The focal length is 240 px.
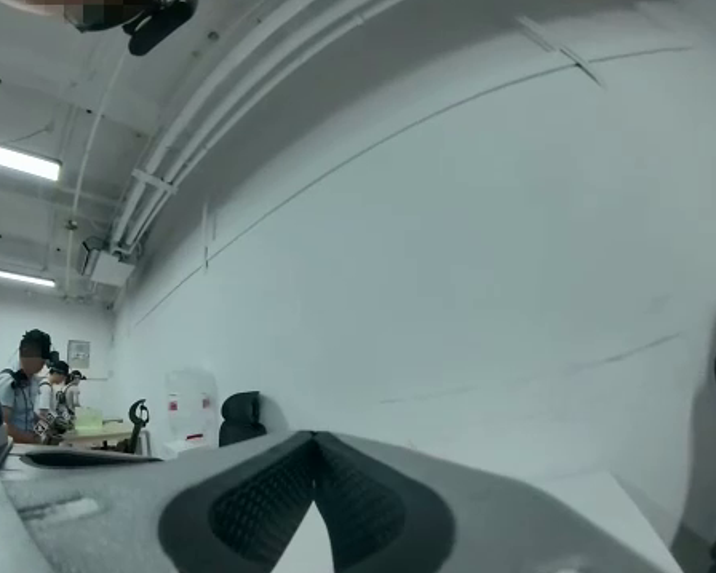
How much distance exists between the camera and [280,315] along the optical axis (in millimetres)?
1142

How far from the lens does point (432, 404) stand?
2.391 feet

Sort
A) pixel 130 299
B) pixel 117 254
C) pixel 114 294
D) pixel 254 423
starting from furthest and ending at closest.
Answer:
1. pixel 114 294
2. pixel 130 299
3. pixel 117 254
4. pixel 254 423

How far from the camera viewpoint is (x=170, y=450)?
930mm

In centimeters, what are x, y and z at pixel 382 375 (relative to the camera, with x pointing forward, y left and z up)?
(83.2, -9.4, -31.9)

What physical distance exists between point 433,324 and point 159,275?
2.945 m

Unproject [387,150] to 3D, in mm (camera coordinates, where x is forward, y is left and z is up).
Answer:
(1069, -151, 633)

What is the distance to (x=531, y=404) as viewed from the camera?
1.951ft

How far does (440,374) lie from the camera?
746 millimetres

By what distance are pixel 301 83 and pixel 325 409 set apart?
2329 millimetres

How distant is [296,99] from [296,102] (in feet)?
0.152

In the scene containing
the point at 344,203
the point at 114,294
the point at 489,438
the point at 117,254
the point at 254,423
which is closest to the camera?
the point at 489,438

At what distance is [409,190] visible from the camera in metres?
0.963

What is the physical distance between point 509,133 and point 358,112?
31.72 inches

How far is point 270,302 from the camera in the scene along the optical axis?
1199 millimetres

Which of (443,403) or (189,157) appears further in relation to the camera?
(189,157)

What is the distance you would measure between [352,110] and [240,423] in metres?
1.782

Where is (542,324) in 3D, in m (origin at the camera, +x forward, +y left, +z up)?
(0.641, -0.553, -0.102)

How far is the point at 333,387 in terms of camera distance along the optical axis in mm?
912

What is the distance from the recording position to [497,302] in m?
0.721

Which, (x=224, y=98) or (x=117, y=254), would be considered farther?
(x=117, y=254)

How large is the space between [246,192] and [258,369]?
125.7 cm

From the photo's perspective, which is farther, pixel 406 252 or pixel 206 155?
pixel 206 155
